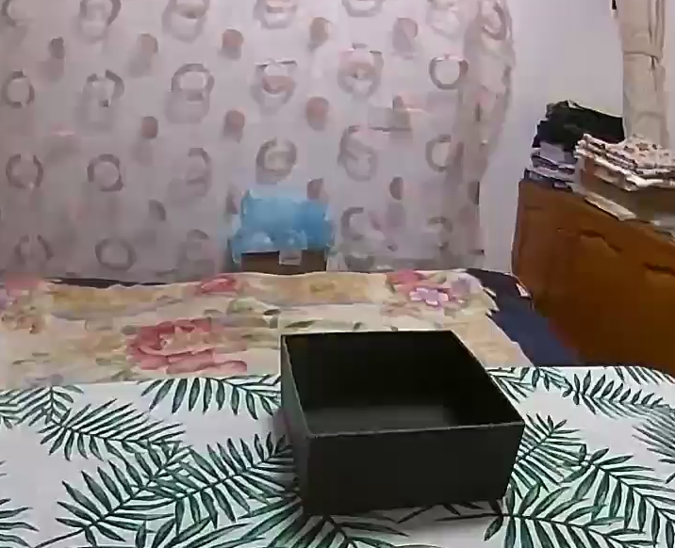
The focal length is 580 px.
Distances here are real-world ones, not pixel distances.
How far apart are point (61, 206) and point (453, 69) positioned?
5.148 ft

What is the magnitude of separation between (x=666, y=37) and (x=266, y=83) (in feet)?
5.146

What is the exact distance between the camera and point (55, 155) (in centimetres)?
196.4

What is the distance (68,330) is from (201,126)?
3.547 ft

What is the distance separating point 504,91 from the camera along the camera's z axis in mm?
2219

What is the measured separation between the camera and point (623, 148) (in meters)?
1.824

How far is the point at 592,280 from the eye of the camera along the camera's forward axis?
73.91 inches

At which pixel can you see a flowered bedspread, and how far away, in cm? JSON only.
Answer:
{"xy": [184, 327], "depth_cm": 127.3}

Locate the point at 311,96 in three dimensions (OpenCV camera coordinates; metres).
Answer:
(-0.083, -0.681, 2.134)

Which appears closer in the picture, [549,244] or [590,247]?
[590,247]

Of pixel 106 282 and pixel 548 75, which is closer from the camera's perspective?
pixel 106 282

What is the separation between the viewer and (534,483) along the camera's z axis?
348 millimetres

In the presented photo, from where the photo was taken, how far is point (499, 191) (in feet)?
7.767

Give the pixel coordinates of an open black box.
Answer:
(401,416)

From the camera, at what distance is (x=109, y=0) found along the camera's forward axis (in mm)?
1854

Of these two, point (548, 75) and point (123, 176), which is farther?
point (548, 75)

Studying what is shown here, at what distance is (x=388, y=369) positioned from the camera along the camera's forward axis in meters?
0.422

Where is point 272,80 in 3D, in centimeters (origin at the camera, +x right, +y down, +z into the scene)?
(-22.0, -73.6, 208.6)

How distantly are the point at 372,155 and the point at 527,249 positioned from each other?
2.383ft
